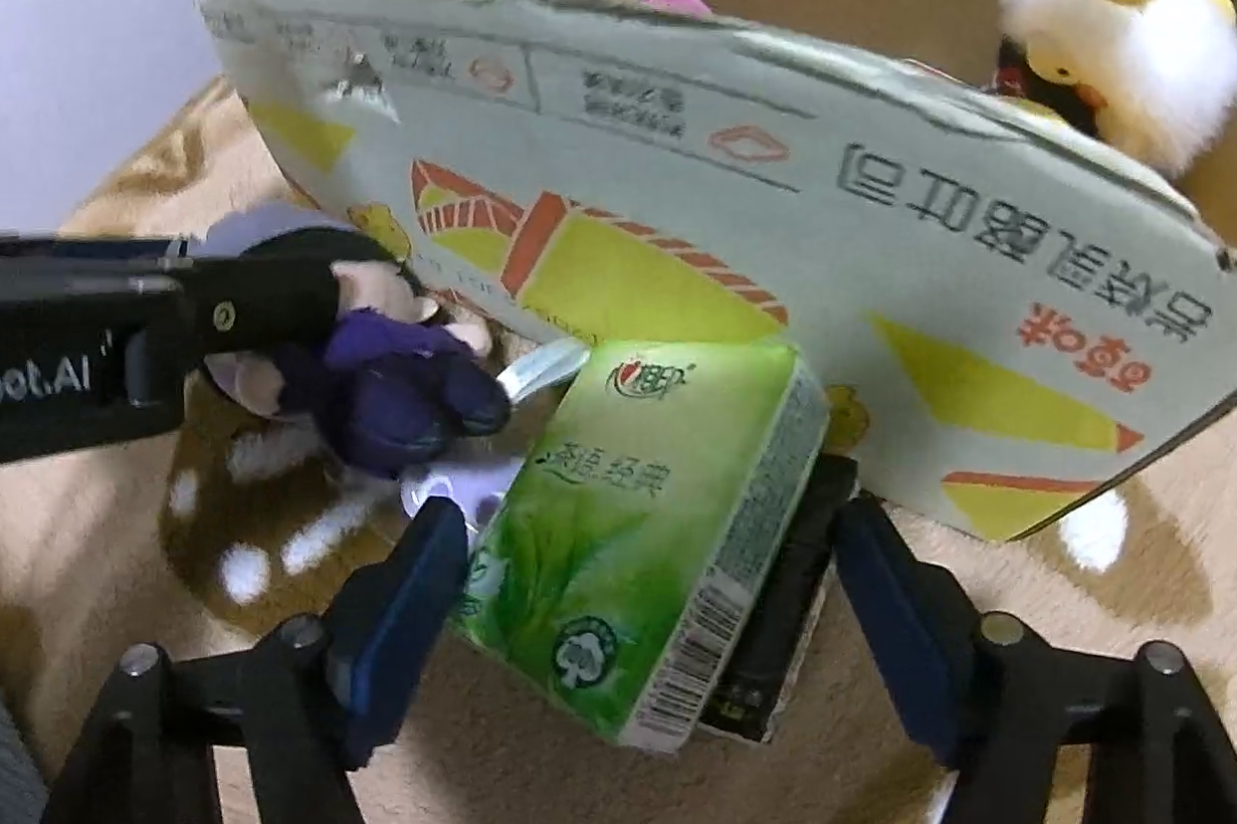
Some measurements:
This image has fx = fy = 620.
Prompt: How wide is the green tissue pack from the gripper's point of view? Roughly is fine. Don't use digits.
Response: Two inches

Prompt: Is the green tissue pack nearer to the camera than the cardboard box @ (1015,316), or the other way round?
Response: The cardboard box

